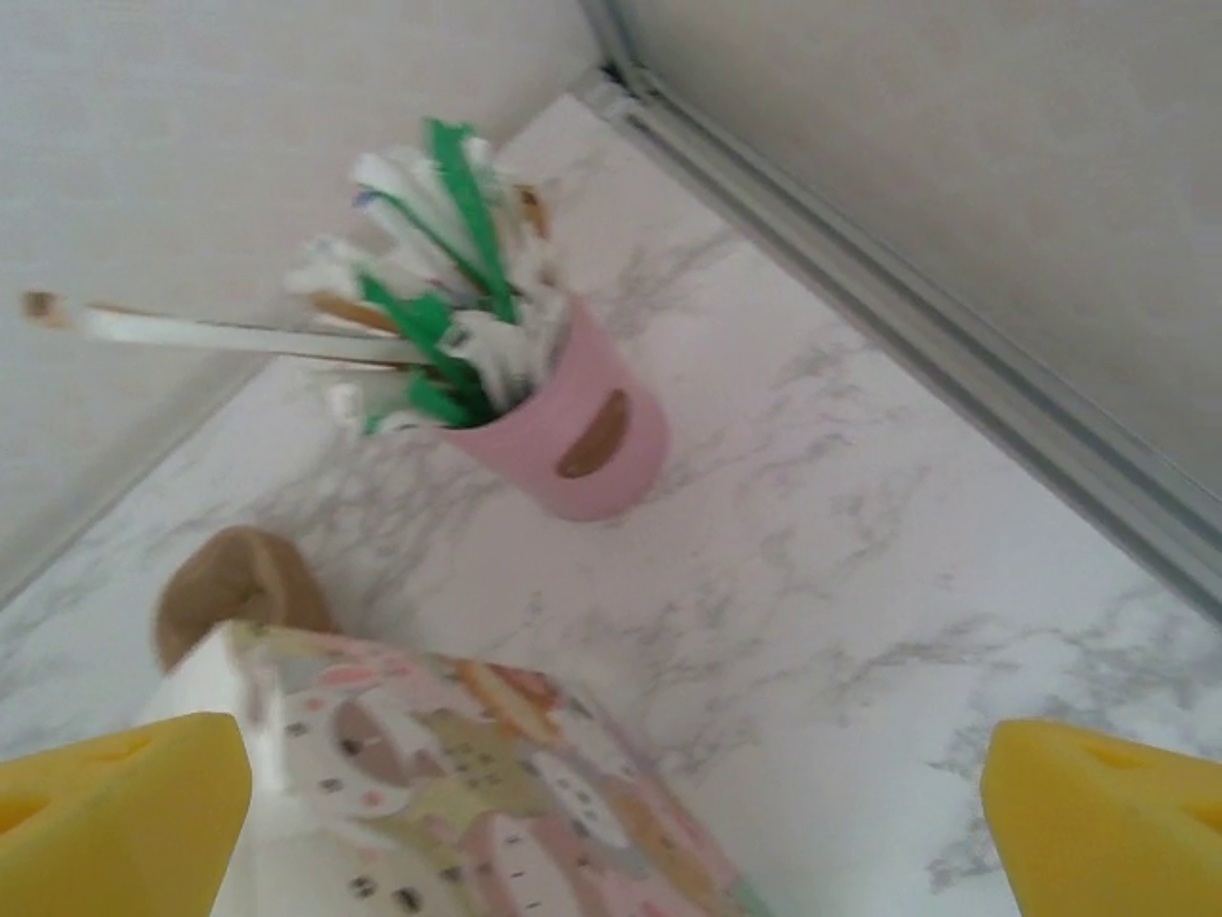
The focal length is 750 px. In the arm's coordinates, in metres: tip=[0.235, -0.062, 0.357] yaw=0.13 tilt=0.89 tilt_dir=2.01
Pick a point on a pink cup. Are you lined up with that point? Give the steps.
Pink cup: pixel (583, 447)
Spot straight below the gripper: (854, 778)
Error right in the image: about -0.114 m
Error up in the image: about 0.165 m
Image right, in the arm's axes = (cos(yaw), sin(yaw)) = (cos(0.13), sin(0.13)) = (0.992, 0.130)
Image up, in the arm's axes = (-sin(yaw), cos(yaw)) = (-0.130, 0.992)
Move = error right * image right + error up * image up = -0.114 * (0.992, 0.130) + 0.165 * (-0.130, 0.992) = (-0.135, 0.149) m
Goal = tip + move = (0.235, -0.062) + (-0.135, 0.149) = (0.100, 0.087) m
Distance to move = sqrt((-0.135)^2 + 0.149^2) = 0.201 m
Lined up (within 0.02 m)? 0.201 >= 0.02, so no
